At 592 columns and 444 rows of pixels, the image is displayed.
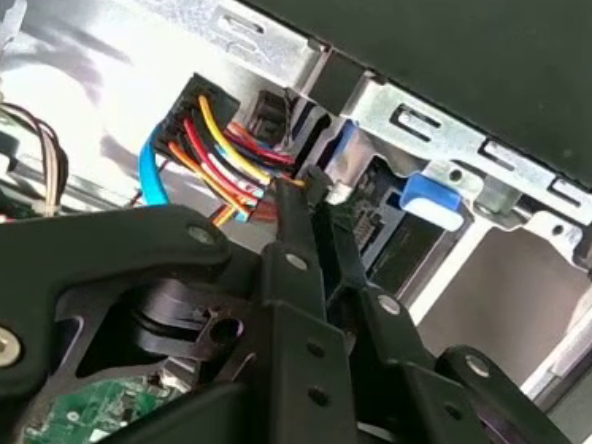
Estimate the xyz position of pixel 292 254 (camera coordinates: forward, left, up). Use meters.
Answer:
(0.128, 0.001, -0.007)

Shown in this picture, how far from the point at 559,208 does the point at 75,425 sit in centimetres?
31.9

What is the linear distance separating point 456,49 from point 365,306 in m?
0.060

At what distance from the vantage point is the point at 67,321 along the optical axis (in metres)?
0.088

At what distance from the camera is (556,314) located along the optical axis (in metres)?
0.203

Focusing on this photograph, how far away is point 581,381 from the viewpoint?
186 mm

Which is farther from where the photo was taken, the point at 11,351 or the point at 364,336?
the point at 364,336

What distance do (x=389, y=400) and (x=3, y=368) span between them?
0.201 feet

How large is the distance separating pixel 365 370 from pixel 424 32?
2.90 inches

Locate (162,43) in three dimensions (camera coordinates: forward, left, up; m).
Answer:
(0.299, 0.063, 0.084)

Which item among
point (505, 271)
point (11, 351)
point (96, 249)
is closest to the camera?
point (11, 351)

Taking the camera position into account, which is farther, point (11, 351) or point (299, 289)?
point (299, 289)

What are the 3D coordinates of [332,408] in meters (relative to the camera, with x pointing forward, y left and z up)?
(0.083, -0.005, -0.025)

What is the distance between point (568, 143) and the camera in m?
0.153

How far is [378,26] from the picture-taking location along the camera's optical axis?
137 mm

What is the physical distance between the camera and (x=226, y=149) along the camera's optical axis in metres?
0.194

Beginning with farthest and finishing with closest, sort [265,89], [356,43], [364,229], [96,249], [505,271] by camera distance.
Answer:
[265,89] > [505,271] > [364,229] > [356,43] > [96,249]

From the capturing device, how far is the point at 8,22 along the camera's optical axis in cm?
23.4

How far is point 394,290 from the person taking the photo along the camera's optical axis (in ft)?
0.629

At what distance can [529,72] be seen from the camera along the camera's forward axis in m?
0.145

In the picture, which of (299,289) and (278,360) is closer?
(278,360)

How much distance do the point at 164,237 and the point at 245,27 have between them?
5.6cm

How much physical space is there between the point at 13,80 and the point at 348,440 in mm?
281
